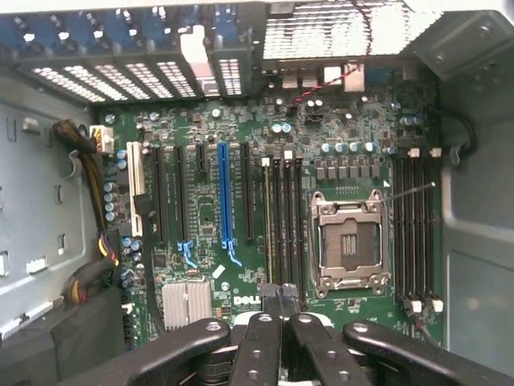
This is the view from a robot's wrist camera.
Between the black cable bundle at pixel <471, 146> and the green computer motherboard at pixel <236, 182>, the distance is 0.209 meters.
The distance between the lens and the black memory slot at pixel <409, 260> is 0.310 meters.
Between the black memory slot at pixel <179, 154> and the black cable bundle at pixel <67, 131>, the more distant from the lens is the black memory slot.
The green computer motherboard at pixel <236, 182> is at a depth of 0.308 meters.
